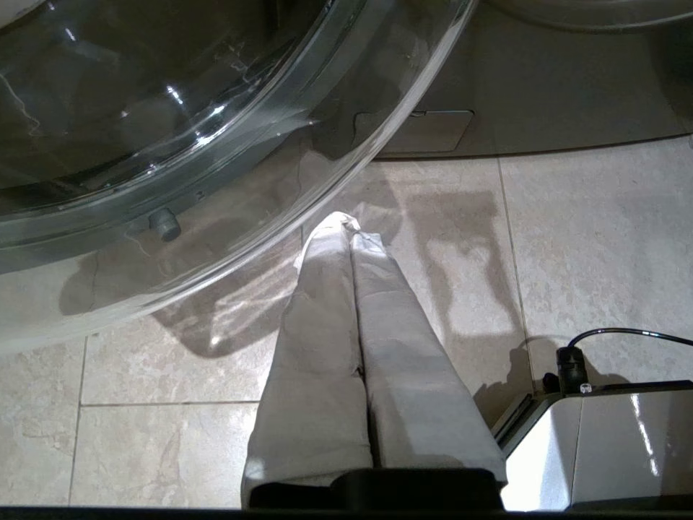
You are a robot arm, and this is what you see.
Checking the surface at (265, 301) against the surface at (678, 402), the farther from the camera turns out to be the surface at (265, 301).
Of the pair the surface at (616, 214) and the surface at (447, 112), the one farther out is the surface at (616, 214).
From the lens, the surface at (509, 78) is about 62 cm away.
The surface at (134, 333) sits 71 cm from the camera.
The surface at (27, 401) appears at a camera distance of 67 cm.
